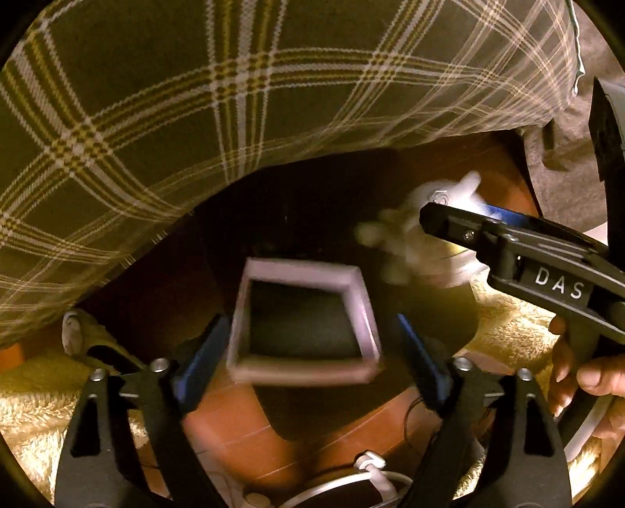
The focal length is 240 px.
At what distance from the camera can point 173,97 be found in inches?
1.27

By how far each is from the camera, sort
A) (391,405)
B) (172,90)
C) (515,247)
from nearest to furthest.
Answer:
1. (172,90)
2. (515,247)
3. (391,405)

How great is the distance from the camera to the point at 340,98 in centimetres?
6.0

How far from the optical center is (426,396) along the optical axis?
7.0cm

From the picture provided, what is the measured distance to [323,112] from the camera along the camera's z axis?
0.066 metres

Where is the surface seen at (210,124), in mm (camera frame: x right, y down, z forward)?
(-24, -30, 47)

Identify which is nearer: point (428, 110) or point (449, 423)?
point (449, 423)

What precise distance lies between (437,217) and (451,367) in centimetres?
7.7

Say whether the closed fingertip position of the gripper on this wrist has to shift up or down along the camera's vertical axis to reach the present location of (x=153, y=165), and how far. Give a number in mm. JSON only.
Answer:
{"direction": "up", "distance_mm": 57}

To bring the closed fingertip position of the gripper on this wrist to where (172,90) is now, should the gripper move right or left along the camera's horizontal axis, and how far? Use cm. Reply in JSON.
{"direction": "left", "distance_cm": 2.5}

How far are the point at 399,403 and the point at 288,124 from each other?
427 mm

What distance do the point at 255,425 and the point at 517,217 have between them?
389mm

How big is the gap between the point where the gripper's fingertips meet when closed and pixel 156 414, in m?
0.096

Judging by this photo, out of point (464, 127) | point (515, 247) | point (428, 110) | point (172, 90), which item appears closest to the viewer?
point (172, 90)

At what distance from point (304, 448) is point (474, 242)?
0.373 metres

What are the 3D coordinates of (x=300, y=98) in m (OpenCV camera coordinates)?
(-0.003, -0.040, 0.053)

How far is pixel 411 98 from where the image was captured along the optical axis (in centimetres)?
7.5

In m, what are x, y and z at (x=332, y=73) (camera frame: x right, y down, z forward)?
(0.005, -0.043, 0.046)

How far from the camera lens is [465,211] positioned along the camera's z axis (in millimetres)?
102

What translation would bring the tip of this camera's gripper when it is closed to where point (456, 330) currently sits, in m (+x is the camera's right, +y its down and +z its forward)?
(0.130, 0.036, 0.051)

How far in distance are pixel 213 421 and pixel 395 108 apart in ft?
1.282

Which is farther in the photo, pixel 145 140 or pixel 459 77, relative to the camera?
pixel 459 77

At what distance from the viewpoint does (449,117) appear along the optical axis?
0.384ft

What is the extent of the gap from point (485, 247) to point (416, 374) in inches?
2.42

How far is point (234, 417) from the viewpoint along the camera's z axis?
270 mm

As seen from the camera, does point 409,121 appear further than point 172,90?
Yes

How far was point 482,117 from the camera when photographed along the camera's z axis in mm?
139
